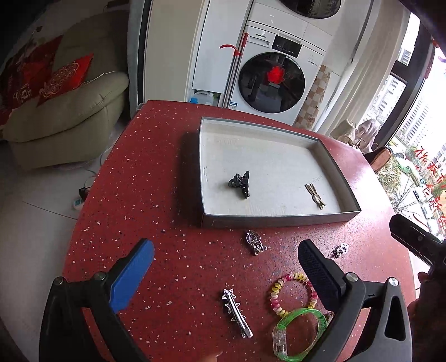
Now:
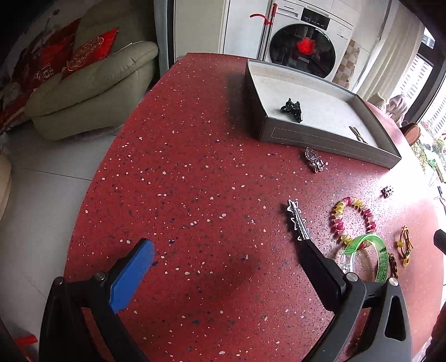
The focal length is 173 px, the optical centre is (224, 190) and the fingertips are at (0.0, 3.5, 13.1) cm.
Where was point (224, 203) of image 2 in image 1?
[169, 293]
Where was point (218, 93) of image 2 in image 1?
[168, 164]
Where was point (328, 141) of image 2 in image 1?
[272, 221]
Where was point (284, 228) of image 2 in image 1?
[219, 311]
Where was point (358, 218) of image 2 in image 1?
[298, 290]
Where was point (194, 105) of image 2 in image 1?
[145, 183]
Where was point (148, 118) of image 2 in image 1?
[104, 198]
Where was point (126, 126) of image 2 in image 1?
[86, 204]
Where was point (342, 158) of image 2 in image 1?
[290, 229]
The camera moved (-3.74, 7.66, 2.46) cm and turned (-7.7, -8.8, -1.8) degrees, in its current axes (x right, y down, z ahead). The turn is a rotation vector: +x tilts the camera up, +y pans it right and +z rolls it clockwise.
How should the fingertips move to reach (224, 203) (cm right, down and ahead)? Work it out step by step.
Match in image 1: (169, 293)
Lens distortion: too large to triangulate
Estimated depth: about 15.4 cm
Right of the camera = (x - centre x) * depth / focal length = (224 - 224) * 15.4 / 173 = 0.0 cm
Down from the camera = (y - centre y) * depth / focal length = (203 - 190) * 15.4 / 173 = 1.2 cm
Offset = (right, down, depth) - fingertips = (0.0, 1.2, 15.4) - (0.0, 3.5, 13.1) = (0.0, -2.3, 2.3) cm
Between the fingers? no
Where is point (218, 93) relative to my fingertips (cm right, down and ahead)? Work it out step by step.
Match in image 1: (168, 164)
Lens distortion: too large to triangulate
Estimated depth: about 24.6 cm
Right of the camera: about -1.1 cm
Down from the camera: about -15.7 cm
Offset = (right, down, depth) - fingertips = (-1.1, -15.7, 24.6) - (0.0, 3.5, 13.1) = (-1.1, -19.2, 11.5) cm
Between the fingers? no
